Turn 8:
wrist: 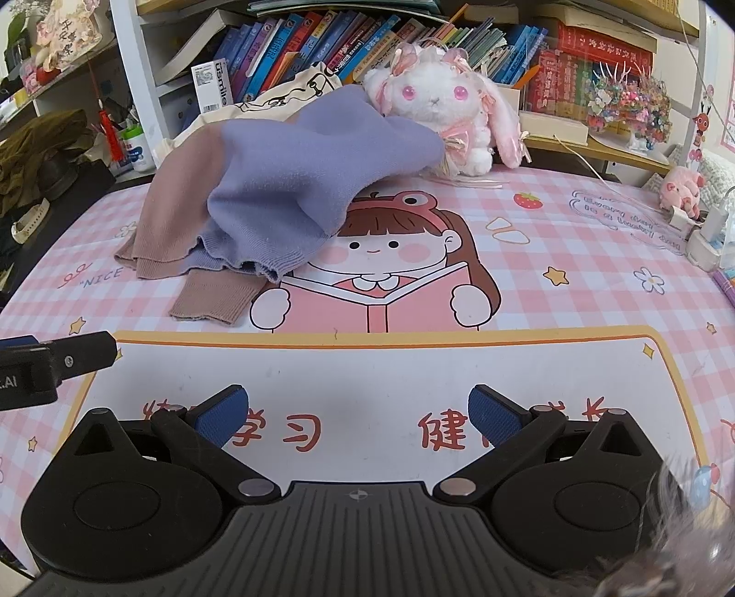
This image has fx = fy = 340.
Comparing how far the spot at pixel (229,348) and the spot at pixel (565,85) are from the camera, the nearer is the spot at pixel (229,348).
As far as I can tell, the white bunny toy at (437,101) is 33 cm from the camera.
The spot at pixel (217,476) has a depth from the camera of 6 cm.
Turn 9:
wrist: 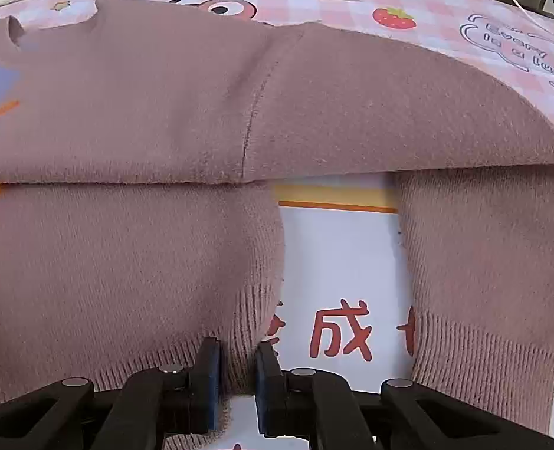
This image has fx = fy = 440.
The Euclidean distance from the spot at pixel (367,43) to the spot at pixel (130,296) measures 14 cm.
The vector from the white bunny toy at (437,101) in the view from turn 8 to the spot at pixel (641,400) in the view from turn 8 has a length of 36 cm.
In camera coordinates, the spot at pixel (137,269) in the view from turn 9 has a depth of 16 cm.
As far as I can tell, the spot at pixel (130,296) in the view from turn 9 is 15 cm from the camera.
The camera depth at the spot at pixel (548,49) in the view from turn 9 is 34 cm.
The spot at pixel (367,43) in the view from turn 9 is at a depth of 17 cm.
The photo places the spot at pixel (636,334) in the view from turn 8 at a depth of 22 cm.
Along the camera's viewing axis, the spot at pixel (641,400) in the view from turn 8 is 18 cm out.
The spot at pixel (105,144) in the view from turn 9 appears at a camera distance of 18 cm.
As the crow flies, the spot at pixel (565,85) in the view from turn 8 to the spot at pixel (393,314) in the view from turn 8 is 48 cm.
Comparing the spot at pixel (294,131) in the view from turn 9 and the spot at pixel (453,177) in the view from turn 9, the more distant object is the spot at pixel (453,177) in the view from turn 9.
